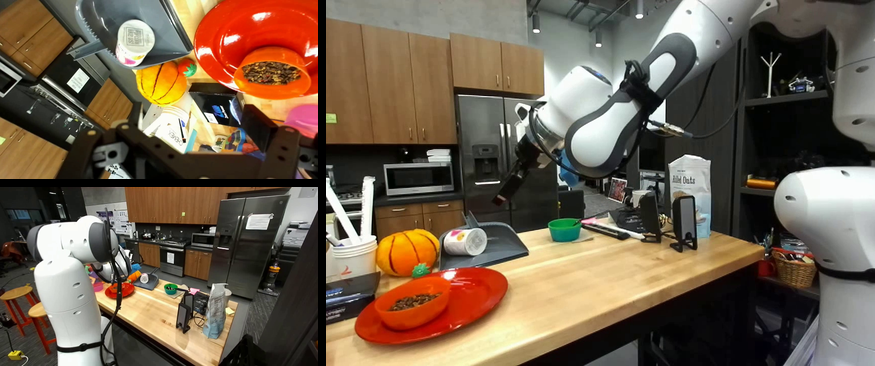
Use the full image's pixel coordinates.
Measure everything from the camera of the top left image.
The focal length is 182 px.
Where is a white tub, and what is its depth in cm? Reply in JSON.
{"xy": [136, 37], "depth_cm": 38.3}
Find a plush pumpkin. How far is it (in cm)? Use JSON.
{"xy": [161, 84], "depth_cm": 44.3}
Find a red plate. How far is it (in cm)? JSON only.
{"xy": [238, 24], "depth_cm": 32.5}
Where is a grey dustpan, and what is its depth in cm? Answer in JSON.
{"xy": [164, 27], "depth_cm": 39.7}
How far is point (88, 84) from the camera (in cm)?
233.3
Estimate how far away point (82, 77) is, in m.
2.26
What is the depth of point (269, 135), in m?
0.12
